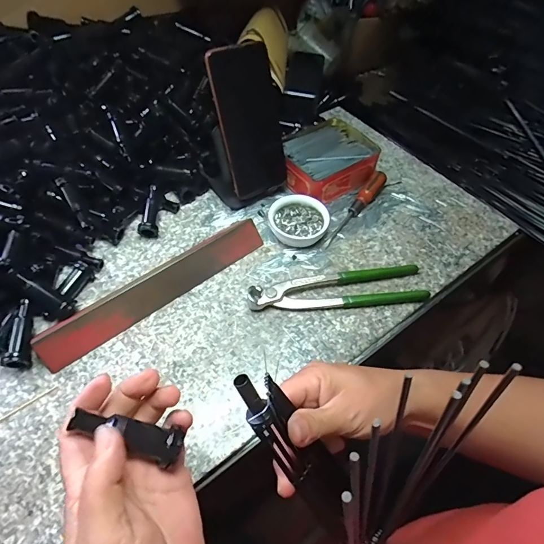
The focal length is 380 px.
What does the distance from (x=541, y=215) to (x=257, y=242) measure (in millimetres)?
393

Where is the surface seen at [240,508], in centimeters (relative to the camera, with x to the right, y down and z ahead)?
(-3.9, 28.9, 46.6)

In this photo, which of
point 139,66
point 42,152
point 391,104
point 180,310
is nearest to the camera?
point 180,310

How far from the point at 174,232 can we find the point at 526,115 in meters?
0.535

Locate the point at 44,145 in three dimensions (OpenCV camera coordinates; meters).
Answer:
(-0.277, -0.155, 0.465)

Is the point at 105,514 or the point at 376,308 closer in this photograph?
the point at 105,514

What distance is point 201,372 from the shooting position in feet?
1.220

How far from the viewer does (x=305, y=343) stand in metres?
0.395

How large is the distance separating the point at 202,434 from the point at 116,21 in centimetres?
59.8

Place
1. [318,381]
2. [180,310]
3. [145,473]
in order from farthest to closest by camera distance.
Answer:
1. [180,310]
2. [318,381]
3. [145,473]

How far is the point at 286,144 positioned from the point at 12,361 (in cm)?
41.0

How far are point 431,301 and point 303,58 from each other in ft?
1.550

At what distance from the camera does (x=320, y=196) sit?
1.666ft

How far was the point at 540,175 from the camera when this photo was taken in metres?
0.538

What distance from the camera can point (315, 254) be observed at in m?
0.466

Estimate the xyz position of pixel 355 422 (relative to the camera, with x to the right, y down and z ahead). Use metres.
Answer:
(0.061, 0.110, 0.279)

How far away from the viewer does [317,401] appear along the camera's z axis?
298 mm

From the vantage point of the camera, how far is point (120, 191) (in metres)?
0.482

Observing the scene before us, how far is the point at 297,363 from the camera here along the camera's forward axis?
1.251 feet

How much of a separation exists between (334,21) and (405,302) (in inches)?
21.37

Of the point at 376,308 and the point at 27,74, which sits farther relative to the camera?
the point at 27,74

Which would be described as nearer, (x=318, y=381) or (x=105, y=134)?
(x=318, y=381)

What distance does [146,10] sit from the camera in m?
0.595
